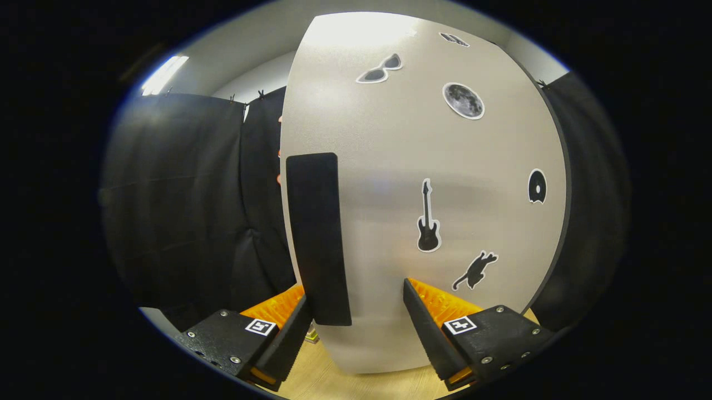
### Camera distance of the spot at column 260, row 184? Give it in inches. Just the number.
32.2

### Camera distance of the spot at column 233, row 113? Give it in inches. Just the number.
27.0

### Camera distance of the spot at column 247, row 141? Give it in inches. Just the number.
30.7

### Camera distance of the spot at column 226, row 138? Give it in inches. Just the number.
26.8

